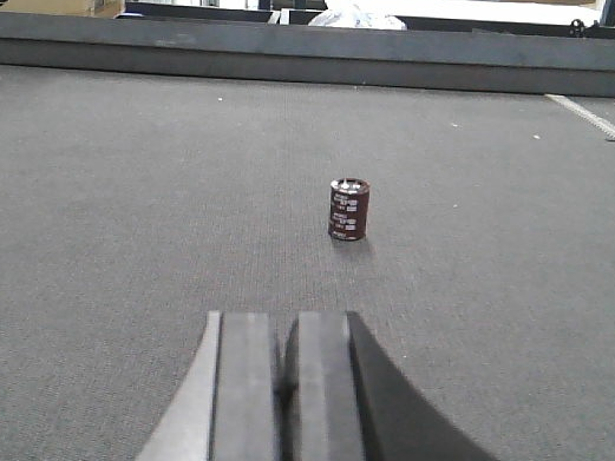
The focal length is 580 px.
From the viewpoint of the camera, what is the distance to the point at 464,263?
437mm

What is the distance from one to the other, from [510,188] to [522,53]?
414mm

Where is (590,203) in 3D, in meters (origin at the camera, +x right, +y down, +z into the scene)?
(0.256, -0.025, 0.544)

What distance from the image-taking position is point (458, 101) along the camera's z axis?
0.813 m

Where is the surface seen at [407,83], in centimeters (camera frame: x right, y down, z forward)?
(15.5, -22.9, 89.9)

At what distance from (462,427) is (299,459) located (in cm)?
26.7

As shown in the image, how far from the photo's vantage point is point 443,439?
79 millimetres

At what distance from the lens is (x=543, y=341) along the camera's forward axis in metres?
0.365

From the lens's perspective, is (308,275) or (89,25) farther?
(89,25)

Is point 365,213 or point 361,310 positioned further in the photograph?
point 365,213

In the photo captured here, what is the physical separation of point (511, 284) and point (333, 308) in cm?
13.2

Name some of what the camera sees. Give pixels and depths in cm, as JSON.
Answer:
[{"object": "cylindrical capacitor", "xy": [347, 209], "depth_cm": 44.5}, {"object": "dark grey felt table", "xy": [84, 192], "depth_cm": 49.5}]

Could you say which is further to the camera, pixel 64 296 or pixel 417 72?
pixel 417 72

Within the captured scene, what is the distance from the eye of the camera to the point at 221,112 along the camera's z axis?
27.89 inches

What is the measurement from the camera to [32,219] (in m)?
0.449

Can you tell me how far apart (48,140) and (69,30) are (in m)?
0.296

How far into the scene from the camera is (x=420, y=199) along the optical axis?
52.9cm

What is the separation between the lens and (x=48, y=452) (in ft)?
0.871
